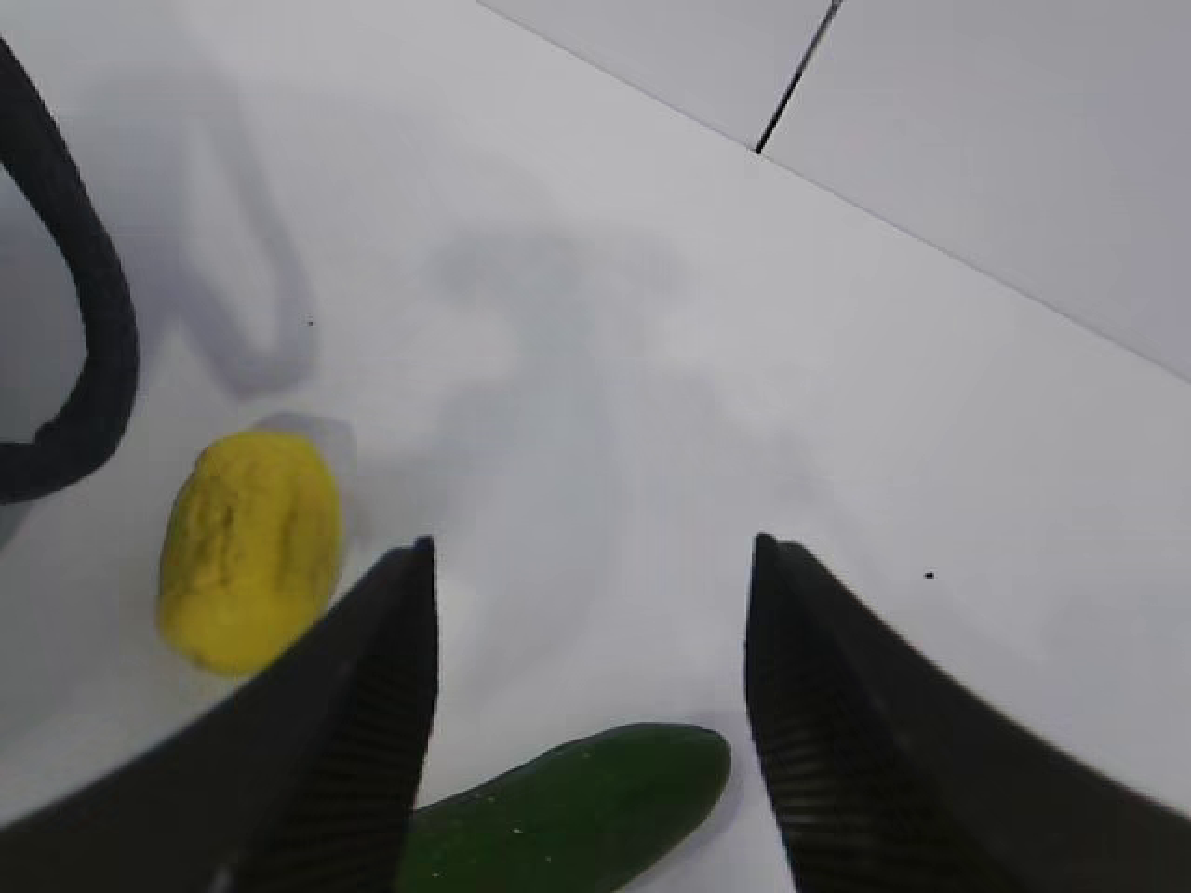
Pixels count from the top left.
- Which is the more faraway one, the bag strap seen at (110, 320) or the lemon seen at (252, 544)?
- the lemon
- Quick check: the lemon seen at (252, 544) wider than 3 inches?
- nope
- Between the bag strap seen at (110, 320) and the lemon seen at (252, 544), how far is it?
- 2.9 inches
